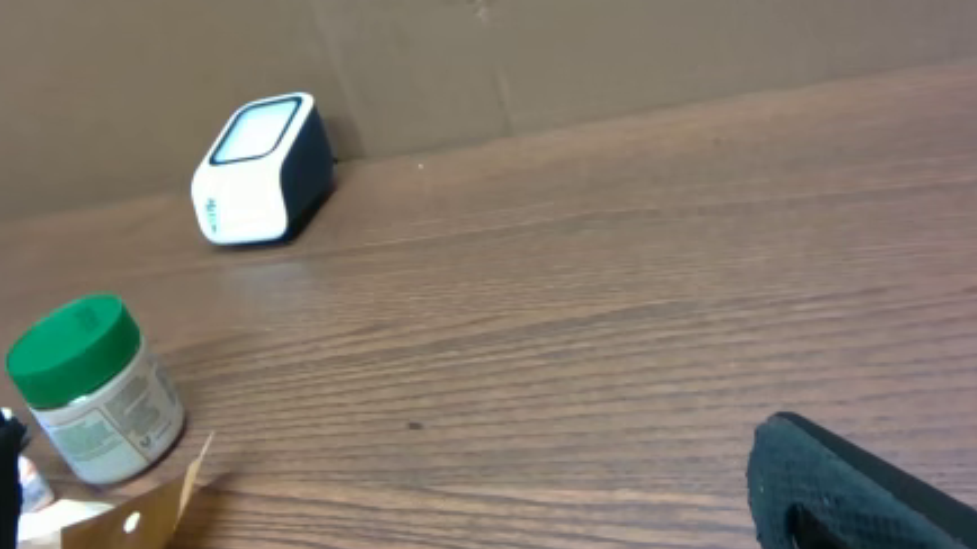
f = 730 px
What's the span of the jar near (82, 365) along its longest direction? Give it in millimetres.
~99 millimetres
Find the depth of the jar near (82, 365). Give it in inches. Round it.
~14 inches
